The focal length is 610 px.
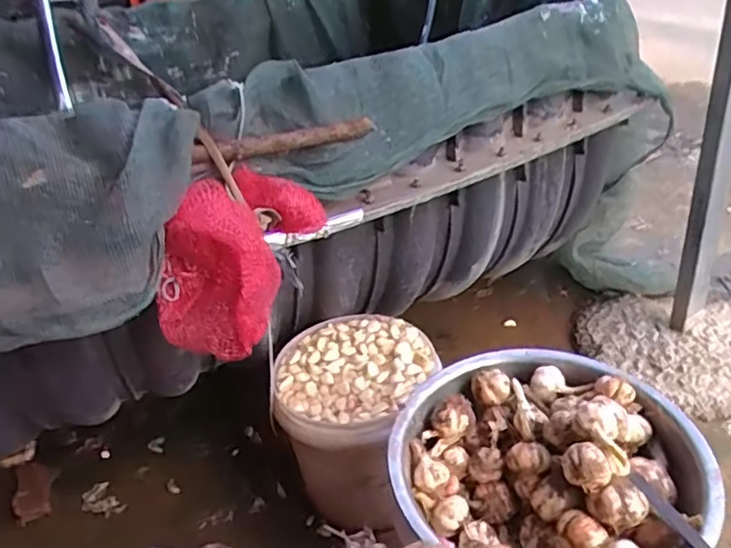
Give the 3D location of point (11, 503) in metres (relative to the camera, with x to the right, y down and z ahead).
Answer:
(-0.639, 0.414, 1.098)

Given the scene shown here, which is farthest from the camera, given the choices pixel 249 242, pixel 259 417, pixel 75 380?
pixel 259 417

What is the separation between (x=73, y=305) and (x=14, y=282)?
0.072 metres

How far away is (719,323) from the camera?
4.134ft

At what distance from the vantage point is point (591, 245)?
4.490ft

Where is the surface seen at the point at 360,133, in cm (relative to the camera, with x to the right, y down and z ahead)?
(-0.7, -18.9, 82.1)

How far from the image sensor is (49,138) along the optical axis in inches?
27.05

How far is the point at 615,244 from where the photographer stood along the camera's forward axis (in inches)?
61.17

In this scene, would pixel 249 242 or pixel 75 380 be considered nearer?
pixel 249 242

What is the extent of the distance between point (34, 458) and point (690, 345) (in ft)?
4.324

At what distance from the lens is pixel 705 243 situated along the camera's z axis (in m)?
1.125

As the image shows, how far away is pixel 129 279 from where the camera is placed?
687mm

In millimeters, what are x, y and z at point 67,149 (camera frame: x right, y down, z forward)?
(-338, -141, 689)

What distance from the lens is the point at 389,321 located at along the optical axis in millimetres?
989

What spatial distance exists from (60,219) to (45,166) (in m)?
0.069

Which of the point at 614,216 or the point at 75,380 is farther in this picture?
the point at 614,216

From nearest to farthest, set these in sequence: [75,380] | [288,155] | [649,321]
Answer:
[288,155] < [75,380] < [649,321]

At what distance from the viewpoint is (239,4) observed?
1.618m

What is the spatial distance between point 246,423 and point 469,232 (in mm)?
560

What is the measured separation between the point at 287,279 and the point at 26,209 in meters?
0.318

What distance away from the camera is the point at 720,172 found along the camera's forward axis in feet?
3.480

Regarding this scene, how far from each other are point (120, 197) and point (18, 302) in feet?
0.557

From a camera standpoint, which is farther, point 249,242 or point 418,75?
point 418,75
